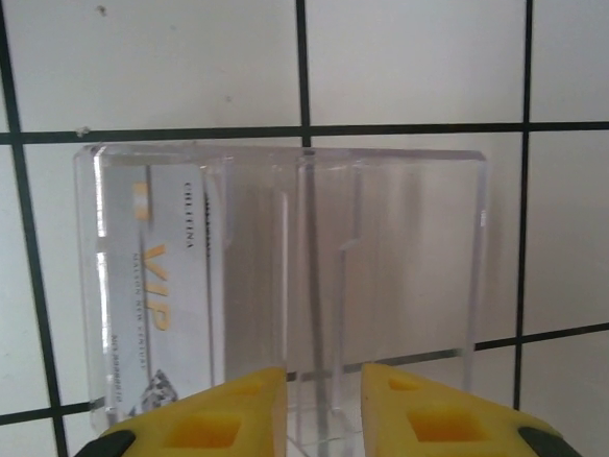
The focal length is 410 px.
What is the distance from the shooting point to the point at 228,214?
0.510ft

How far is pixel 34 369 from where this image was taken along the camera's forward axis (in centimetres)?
15.1

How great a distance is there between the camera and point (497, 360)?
193 millimetres

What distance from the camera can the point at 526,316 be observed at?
193 millimetres

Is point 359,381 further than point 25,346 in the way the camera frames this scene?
Yes

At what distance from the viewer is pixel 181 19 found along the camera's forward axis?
0.482 feet

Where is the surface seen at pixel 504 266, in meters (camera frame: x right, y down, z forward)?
(0.092, 0.018, 0.187)

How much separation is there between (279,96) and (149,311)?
3.54 inches

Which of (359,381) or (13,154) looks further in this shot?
(359,381)

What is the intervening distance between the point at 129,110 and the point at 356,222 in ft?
0.310

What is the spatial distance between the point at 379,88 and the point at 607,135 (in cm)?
11.7

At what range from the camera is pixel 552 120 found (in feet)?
0.600

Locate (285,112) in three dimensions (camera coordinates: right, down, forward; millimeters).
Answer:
(-7, -44, 158)

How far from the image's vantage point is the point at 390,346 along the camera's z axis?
0.179 m

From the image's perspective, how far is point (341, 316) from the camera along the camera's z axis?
0.172 meters

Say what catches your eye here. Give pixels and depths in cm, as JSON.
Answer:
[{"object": "pale credit card", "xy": [153, 294], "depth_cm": 12.9}]

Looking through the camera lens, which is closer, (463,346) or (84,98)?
(84,98)

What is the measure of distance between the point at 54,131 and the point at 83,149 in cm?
1.1
